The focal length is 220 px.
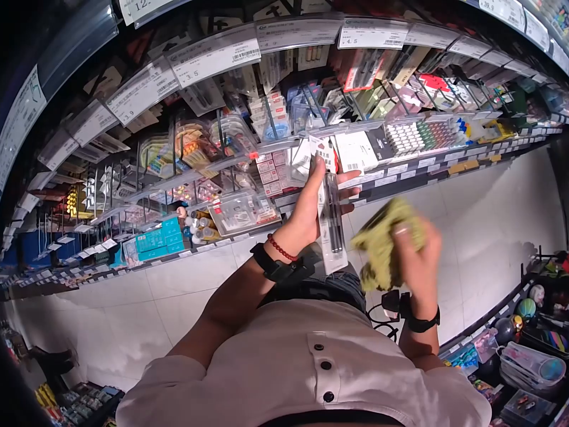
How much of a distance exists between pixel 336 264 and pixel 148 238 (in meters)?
1.209

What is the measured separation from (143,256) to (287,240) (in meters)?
1.203

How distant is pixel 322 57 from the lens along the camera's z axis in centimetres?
36.8

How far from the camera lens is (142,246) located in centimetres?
111.1

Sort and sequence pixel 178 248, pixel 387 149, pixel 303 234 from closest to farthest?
pixel 303 234 → pixel 387 149 → pixel 178 248

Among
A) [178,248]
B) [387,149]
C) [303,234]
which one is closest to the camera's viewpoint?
[303,234]

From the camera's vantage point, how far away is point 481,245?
117.5 centimetres

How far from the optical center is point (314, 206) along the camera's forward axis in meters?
0.303

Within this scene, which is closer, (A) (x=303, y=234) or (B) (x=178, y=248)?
(A) (x=303, y=234)

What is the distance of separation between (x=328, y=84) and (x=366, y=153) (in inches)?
10.76

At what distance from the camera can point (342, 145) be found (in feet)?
2.159

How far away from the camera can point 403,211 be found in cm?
19.9

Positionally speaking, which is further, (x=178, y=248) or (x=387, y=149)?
(x=178, y=248)

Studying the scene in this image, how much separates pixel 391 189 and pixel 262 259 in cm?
108.9

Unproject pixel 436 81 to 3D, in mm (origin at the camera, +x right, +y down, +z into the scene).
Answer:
(423, -389, 428)

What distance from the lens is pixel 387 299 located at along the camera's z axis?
29.5 centimetres

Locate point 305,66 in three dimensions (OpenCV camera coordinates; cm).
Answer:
(3.5, -31.2, 38.5)

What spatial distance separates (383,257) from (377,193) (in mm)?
1029

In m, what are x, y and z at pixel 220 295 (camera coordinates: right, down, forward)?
(-0.106, 0.131, 0.329)

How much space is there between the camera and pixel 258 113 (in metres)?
0.453

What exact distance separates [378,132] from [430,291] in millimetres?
593

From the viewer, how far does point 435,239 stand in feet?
0.691
